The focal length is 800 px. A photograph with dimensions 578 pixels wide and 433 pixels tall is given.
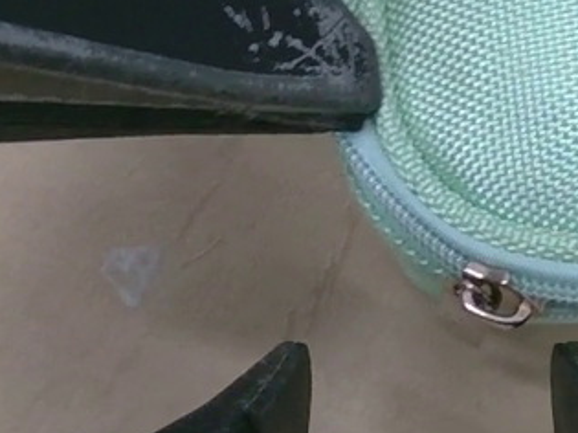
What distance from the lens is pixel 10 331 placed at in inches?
9.09

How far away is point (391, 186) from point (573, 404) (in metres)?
0.045

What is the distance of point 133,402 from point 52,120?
12.2cm

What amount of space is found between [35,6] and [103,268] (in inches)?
5.36

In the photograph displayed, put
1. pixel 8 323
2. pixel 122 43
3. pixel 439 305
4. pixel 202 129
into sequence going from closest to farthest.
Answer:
1. pixel 122 43
2. pixel 202 129
3. pixel 439 305
4. pixel 8 323

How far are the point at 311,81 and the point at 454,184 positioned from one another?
1.07 inches

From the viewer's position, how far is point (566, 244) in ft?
0.384

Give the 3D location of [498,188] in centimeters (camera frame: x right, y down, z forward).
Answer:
(3.3, -0.5, 12.2)

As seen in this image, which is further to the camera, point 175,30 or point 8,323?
point 8,323

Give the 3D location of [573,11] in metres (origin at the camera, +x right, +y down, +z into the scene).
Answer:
(0.045, -0.032, 0.122)

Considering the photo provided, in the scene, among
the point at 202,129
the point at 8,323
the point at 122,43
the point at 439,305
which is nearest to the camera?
the point at 122,43

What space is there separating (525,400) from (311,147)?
0.089 metres

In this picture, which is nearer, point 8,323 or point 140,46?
point 140,46

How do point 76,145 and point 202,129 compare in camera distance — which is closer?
point 202,129

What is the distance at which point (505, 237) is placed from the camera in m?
0.120

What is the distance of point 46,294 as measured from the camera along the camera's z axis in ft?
0.757

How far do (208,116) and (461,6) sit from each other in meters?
0.045

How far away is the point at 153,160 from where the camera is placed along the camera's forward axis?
0.759 feet

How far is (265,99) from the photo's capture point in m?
0.116

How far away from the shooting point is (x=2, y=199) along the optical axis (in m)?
0.238

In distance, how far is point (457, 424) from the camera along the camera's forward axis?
20.1 cm

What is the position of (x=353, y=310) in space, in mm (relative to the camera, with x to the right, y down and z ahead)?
(17, 25, 212)

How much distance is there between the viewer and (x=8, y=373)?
0.229 m
